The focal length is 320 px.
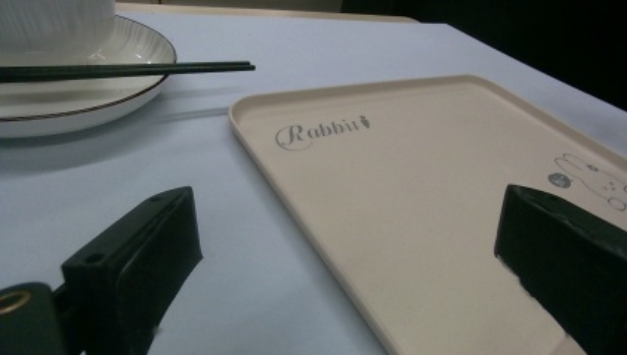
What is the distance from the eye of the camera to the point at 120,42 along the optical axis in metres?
0.280

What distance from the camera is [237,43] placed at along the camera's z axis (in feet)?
1.222

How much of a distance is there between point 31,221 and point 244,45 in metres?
0.285

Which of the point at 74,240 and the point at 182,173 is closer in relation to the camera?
the point at 74,240

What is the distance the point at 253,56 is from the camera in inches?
14.03

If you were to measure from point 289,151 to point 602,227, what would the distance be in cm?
19.7

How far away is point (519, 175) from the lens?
0.294 m

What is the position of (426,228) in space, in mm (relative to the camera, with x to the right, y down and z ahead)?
(76, 34, 216)

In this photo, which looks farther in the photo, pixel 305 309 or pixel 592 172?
pixel 592 172

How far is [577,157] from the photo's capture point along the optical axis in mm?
348

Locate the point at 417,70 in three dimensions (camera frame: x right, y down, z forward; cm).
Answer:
(14.3, -14.8, 44.1)

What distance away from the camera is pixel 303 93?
0.986 ft

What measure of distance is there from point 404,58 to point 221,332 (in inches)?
17.36

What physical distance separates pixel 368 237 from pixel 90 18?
231mm

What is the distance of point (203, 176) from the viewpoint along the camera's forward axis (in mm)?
208

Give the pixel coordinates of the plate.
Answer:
(89, 104)

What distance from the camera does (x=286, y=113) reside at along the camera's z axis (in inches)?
11.15

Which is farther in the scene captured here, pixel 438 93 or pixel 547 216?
pixel 438 93

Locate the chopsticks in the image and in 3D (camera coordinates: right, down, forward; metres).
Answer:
[124, 71], at (-0.126, -0.071, 0.213)
